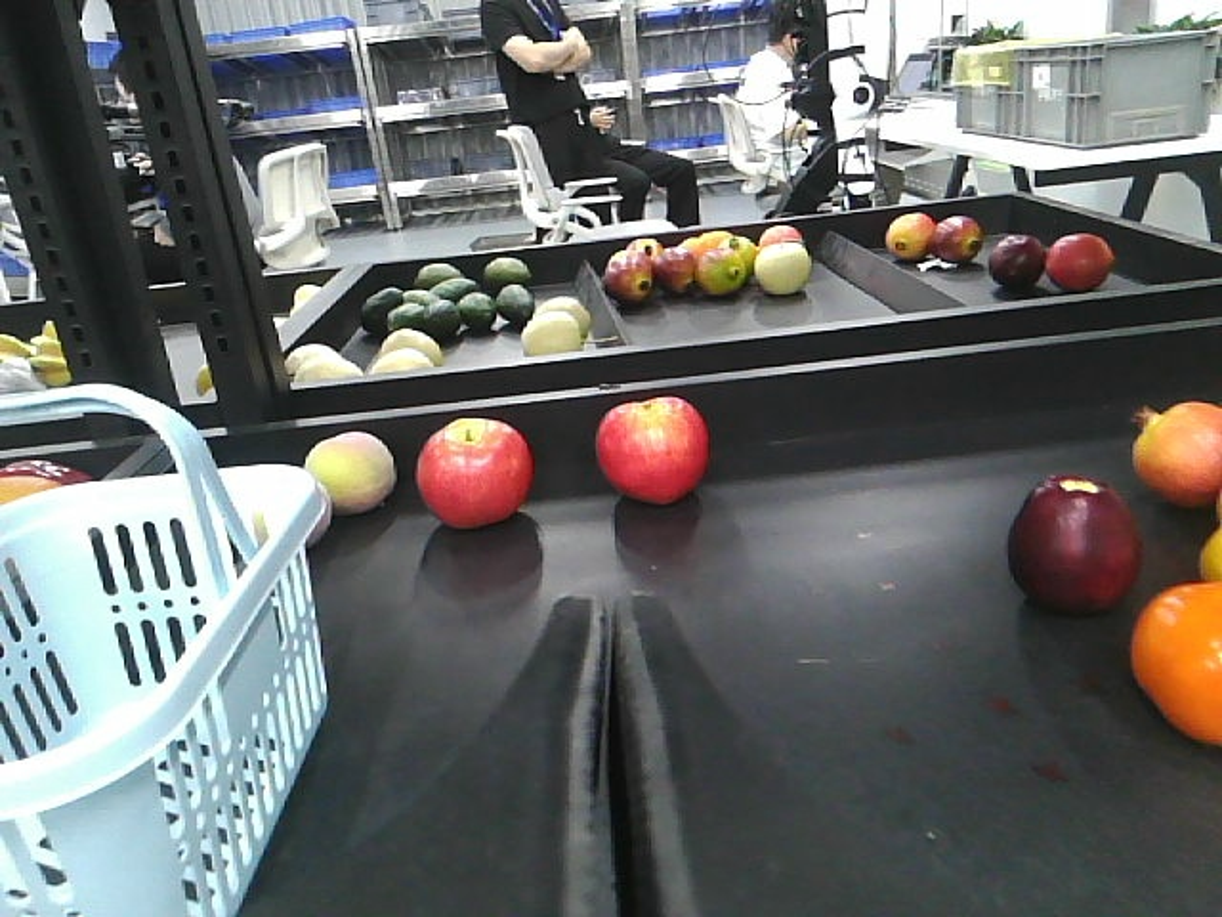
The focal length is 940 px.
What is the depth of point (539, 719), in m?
0.09
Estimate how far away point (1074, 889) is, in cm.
40.6
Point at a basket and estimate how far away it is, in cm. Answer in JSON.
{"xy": [163, 688], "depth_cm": 35.7}
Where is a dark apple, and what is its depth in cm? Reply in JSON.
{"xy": [1075, 539], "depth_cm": 56.0}
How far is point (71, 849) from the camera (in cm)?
34.3
